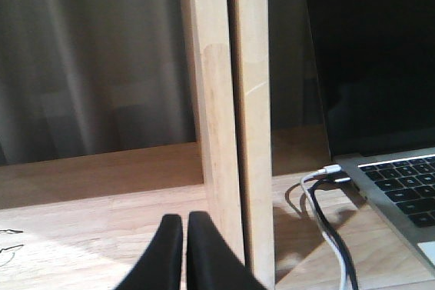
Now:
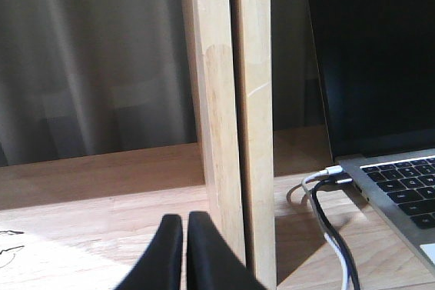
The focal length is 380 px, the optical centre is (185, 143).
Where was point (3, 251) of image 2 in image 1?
[2, 250]
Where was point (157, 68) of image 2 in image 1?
[156, 67]
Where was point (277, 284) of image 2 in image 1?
[276, 282]
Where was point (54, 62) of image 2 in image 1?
[54, 62]
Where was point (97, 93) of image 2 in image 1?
[96, 93]
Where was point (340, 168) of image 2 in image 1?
[338, 167]
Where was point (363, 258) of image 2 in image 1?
[361, 256]
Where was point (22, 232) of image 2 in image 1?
[22, 231]
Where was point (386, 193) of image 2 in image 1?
[384, 192]
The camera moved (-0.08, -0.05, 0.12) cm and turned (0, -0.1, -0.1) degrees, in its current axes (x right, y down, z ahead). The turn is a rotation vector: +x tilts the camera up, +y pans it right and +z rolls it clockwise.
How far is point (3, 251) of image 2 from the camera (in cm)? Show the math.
Same point in image 1: (2, 250)
Lens distortion: small
With the camera's turn undone = (2, 250) rotated by (0, 0.1, 0.1) degrees = (3, 250)
Shift in y = 250 - 251 = -1 px, too small to triangulate
Estimated depth ≈ 39.0 cm
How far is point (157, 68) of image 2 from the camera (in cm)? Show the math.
Same point in image 1: (156, 67)
Lens distortion: small
With the camera's turn undone = (156, 67) rotated by (0, 0.1, 0.1) degrees = (157, 67)
Shift in y = 67 - 68 = -1 px, too small to triangulate
Estimated depth ≈ 60.4 cm
